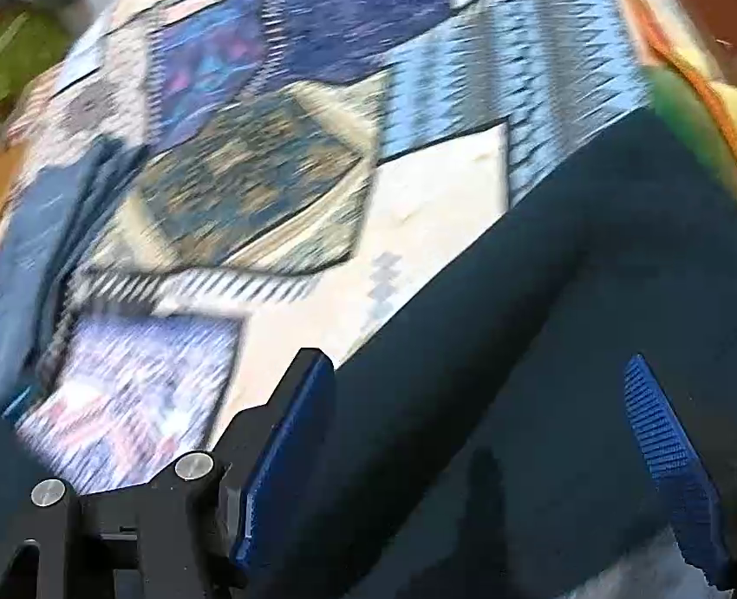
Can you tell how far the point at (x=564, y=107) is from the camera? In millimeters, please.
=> The camera is 281 millimeters from the point at (x=564, y=107).
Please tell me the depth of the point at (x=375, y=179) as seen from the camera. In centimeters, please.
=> Its depth is about 34.8 centimeters.
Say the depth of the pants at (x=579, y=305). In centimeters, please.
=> It's about 20.2 centimeters away.
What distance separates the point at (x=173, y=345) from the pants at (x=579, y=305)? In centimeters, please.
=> Somewhere around 25.9 centimeters.
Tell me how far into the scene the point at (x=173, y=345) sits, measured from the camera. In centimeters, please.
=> About 34.4 centimeters.
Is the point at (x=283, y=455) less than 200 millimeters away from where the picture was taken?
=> yes
